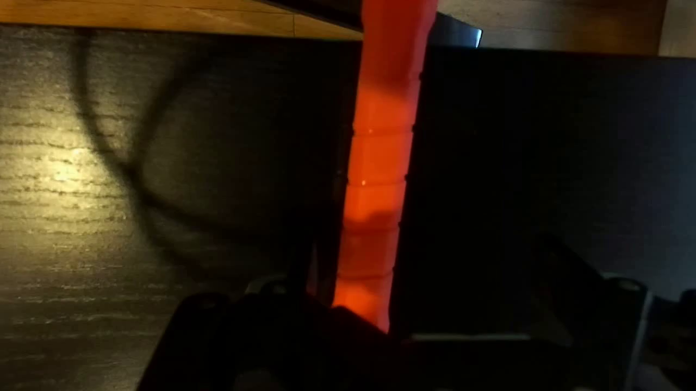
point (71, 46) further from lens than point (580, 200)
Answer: No
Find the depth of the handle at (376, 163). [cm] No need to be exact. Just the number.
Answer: 15
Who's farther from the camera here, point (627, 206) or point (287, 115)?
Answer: point (627, 206)
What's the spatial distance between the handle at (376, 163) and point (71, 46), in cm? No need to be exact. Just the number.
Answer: 12
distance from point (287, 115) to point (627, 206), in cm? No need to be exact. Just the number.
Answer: 18
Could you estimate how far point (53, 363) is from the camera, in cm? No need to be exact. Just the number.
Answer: 17
